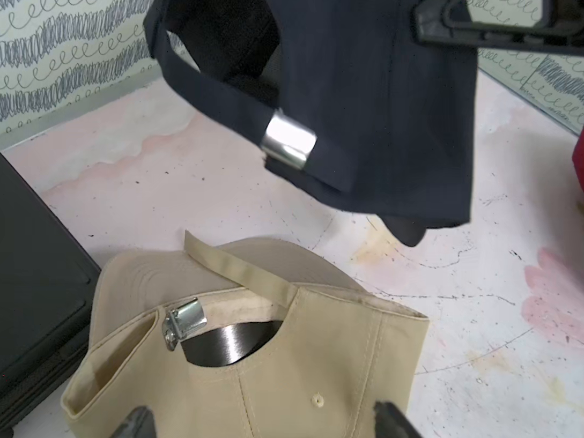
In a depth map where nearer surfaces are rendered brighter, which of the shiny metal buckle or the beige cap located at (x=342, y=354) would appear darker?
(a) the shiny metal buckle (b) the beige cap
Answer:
b
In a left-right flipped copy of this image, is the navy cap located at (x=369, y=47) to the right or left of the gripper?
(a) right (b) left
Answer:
b
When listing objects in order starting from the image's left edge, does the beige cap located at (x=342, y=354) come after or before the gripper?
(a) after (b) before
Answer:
a
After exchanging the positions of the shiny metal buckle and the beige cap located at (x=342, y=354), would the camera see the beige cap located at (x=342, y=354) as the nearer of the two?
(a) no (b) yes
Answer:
b
